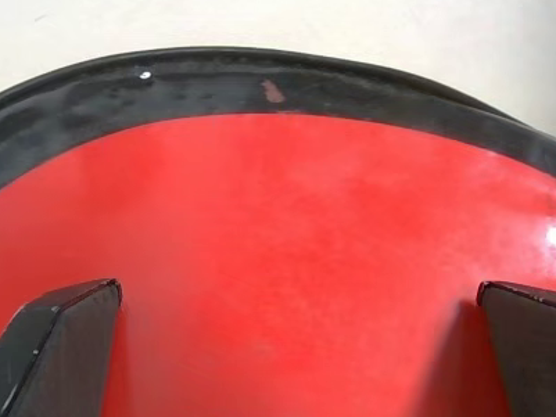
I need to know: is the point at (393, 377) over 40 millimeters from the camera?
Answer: yes
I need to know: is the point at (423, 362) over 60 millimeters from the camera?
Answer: yes
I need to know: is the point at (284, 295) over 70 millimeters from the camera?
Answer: yes
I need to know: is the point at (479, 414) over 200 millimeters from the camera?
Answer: no
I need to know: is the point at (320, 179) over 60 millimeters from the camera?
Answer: yes
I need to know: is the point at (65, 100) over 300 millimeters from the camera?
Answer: no
